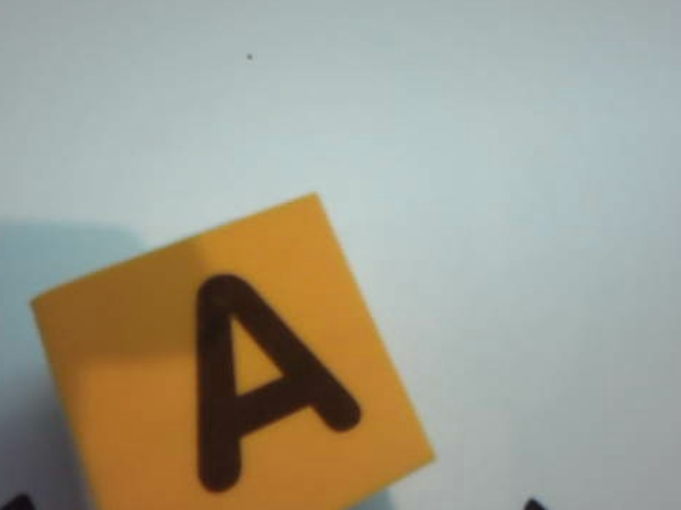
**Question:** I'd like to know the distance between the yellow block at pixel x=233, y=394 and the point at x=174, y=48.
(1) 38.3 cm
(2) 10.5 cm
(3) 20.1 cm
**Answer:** (2) 10.5 cm

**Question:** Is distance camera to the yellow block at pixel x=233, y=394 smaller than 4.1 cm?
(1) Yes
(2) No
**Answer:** (2) No

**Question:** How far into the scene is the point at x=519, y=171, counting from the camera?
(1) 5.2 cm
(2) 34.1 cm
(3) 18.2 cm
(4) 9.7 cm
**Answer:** (3) 18.2 cm

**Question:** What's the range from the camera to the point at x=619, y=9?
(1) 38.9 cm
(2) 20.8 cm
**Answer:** (2) 20.8 cm

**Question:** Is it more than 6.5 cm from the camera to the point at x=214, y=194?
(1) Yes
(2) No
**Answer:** (1) Yes

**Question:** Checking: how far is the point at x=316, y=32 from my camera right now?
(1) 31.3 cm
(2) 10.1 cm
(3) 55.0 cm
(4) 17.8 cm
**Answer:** (4) 17.8 cm

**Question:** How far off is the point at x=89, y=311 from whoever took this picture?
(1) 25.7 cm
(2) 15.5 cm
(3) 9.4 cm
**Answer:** (3) 9.4 cm

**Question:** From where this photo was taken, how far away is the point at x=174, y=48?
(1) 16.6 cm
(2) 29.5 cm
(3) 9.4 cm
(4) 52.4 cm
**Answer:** (1) 16.6 cm

